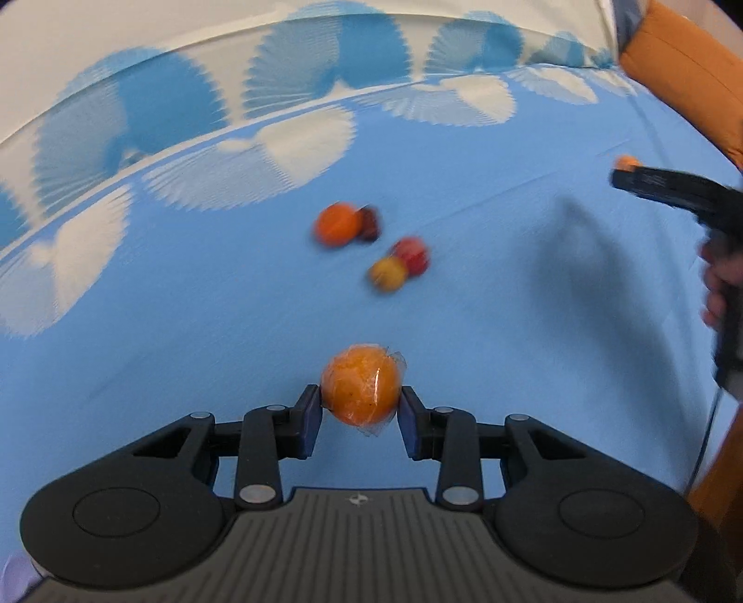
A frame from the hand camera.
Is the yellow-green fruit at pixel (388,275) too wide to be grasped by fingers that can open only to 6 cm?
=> No
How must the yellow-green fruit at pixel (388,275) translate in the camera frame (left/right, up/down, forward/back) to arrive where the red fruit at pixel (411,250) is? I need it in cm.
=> 1.8 to the right, 2.0 up, 0.5 forward
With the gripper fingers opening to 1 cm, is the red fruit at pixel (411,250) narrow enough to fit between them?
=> No
